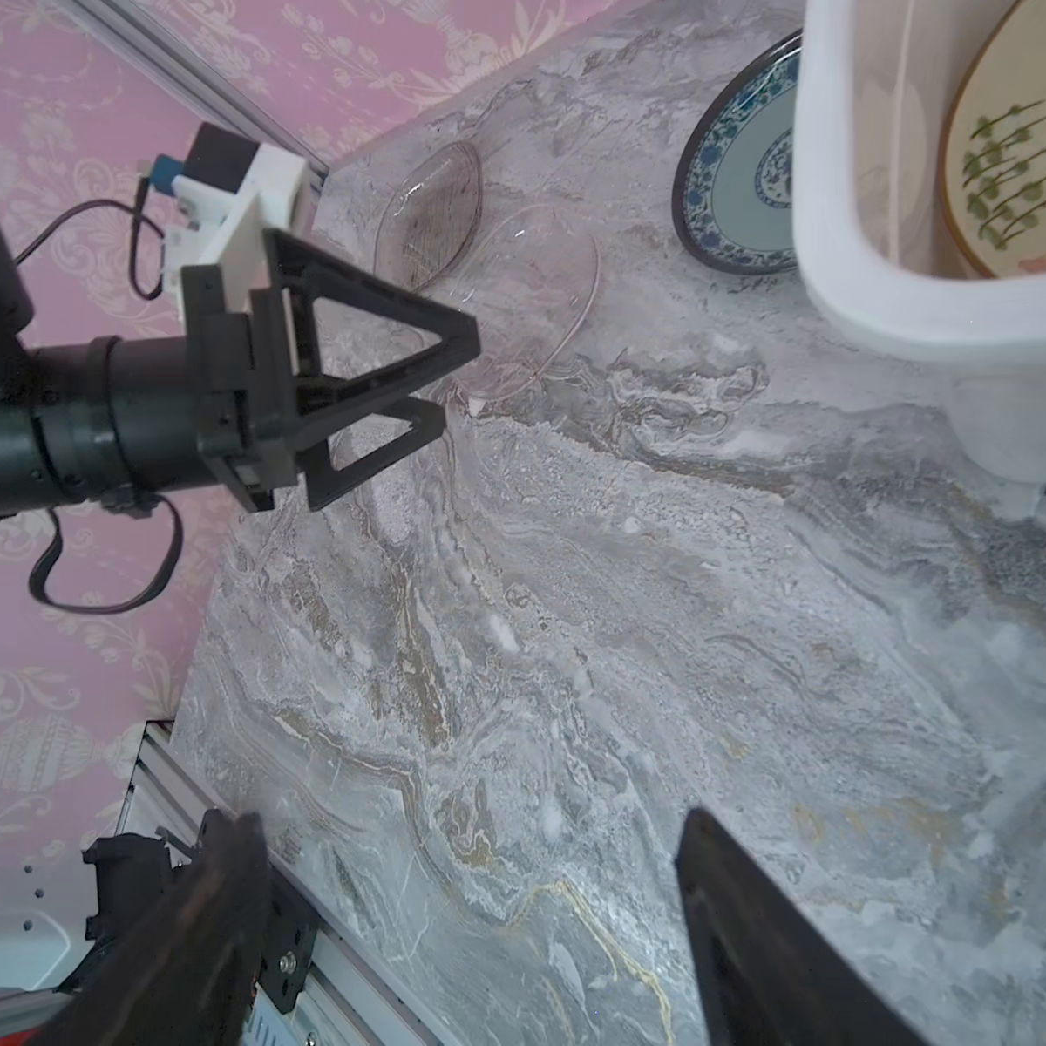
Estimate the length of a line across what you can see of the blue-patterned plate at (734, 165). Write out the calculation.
Actual size ≈ 12.9 cm
Opposite edges: (732, 272), (737, 75)
Size in the image = √((737 − 732)² + (272 − 75)²) = 197 px
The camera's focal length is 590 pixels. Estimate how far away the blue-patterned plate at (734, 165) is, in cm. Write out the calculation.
Depth = focal length × actual size ÷ size in the image = 590 × 12.9 ÷ 197 = 38.6 cm
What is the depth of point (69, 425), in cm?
20.6
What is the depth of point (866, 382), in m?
0.297
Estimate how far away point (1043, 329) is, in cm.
11.5
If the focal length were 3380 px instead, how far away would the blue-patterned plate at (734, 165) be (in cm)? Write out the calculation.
Depth = focal length × actual size ÷ size in the image = 3380 × 12.9 ÷ 197 = 221.3 cm
